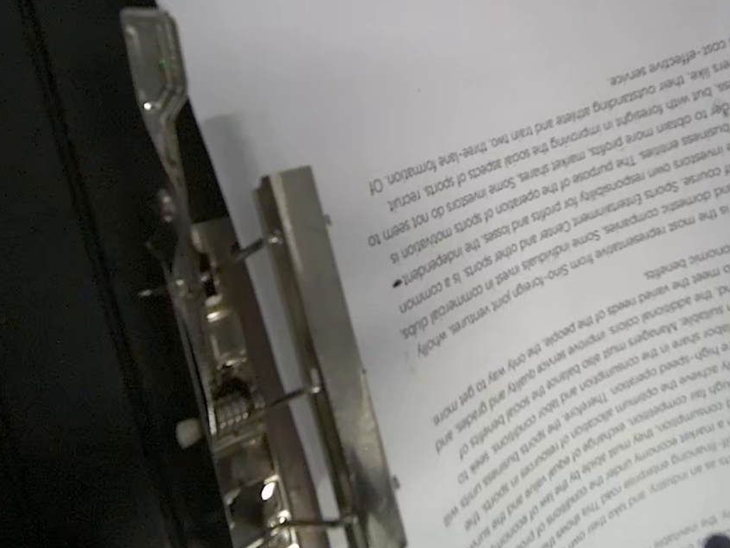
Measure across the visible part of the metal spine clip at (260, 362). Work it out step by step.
Actual span ≈ 3.2 cm
Opposite edges: (192, 380), (354, 338)
Span in pixels = √((354 - 192)² + (380 - 338)²) = 167 px
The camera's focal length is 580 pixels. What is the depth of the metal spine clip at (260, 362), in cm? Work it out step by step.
Distance = focal length · actual span / span in pixels = 580 · 3.2 / 167 = 11.1 cm
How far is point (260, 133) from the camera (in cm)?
12.1
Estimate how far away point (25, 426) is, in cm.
9.5
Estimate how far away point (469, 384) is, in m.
0.152
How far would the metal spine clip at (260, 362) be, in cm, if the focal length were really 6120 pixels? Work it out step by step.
Distance = focal length · actual span / span in pixels = 6120 · 3.2 / 167 = 117.3 cm
